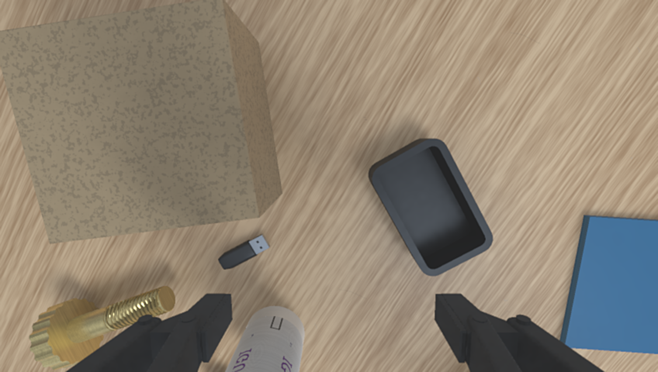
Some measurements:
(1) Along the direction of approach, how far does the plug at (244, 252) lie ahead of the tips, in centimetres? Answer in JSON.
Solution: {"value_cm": 10.9}
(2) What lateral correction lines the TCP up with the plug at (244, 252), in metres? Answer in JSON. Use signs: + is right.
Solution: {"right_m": -0.069}
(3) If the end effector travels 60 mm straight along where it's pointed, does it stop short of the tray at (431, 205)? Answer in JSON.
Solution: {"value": true}
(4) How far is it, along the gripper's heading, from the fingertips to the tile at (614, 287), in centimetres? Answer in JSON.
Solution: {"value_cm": 10.8}
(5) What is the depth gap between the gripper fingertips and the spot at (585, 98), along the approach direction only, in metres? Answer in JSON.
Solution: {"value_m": 0.114}
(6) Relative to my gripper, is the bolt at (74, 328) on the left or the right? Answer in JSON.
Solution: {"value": "left"}
